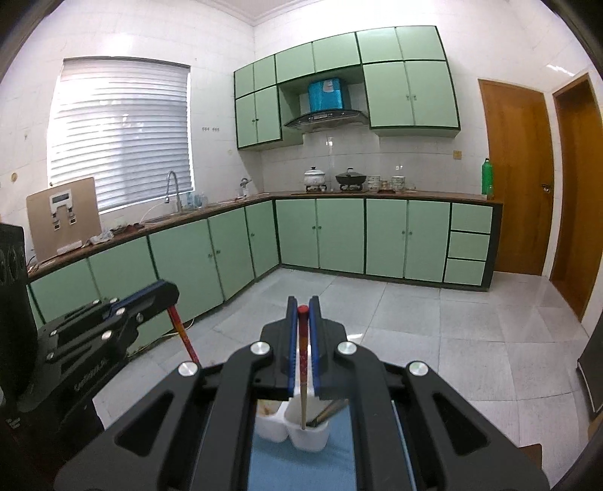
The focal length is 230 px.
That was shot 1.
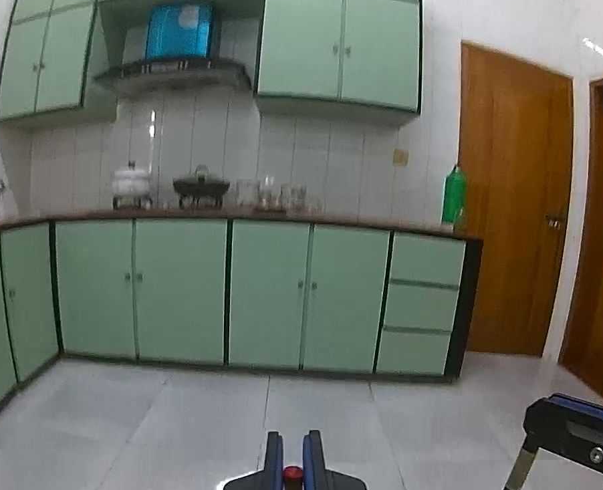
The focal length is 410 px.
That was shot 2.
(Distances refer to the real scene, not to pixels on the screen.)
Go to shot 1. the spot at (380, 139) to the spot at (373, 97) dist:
0.6m
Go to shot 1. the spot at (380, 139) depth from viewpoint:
2.1m
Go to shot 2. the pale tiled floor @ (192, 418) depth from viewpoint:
1.5m
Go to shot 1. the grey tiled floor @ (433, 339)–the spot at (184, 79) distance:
3.1m
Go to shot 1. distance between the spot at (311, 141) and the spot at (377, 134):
0.8m
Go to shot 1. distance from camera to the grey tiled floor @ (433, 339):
1.2m
